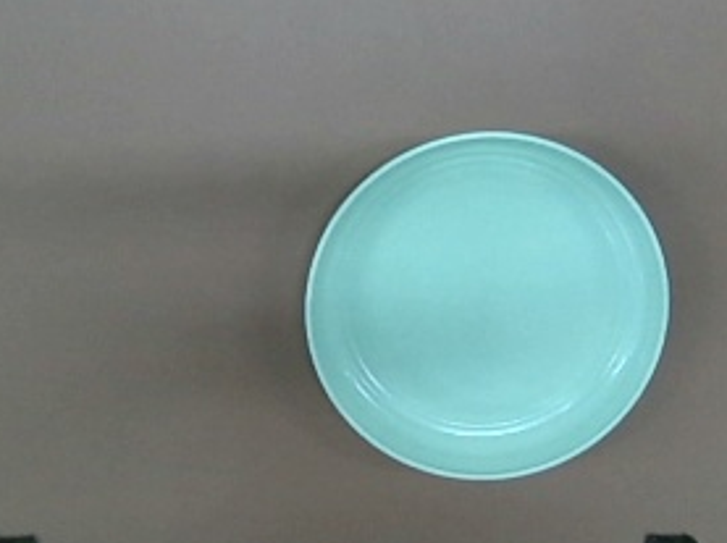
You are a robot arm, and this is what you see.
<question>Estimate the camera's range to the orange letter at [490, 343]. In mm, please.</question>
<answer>I can't answer that: there isn't an orange letter in the photo.</answer>
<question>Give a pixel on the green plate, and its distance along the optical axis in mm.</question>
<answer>[486, 305], 574 millimeters</answer>
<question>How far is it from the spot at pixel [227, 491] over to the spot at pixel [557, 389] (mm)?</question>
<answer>Around 200 millimeters, point to point.</answer>
